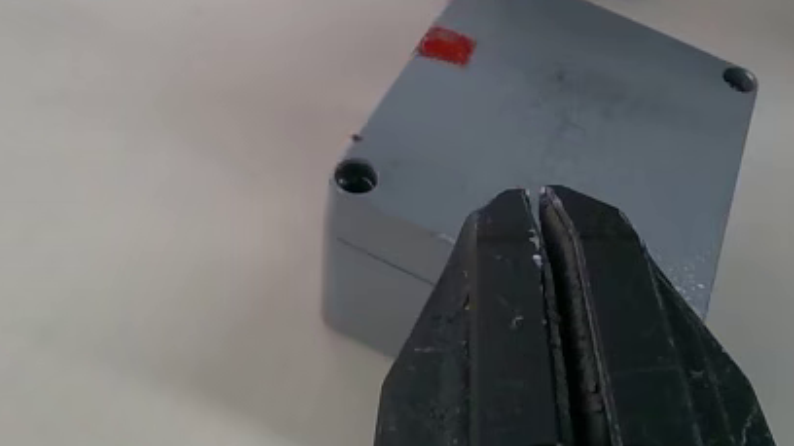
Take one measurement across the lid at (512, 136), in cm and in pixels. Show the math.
Real size ≈ 7.1 cm
Edge pixels: (378, 106), (735, 188)
Size in the image = √((735 - 378)² + (188 - 106)²) = 366 px
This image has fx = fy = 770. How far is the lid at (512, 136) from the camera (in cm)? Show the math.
Distance from the camera = focal length × real size / size in the image = 770 × 7.1 / 366 = 14.9 cm
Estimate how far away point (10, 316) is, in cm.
15.4
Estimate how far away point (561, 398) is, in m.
0.062
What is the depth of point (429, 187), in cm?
13.5
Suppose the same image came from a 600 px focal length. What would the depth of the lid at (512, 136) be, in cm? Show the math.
Distance from the camera = focal length × real size / size in the image = 600 × 7.1 / 366 = 11.6 cm
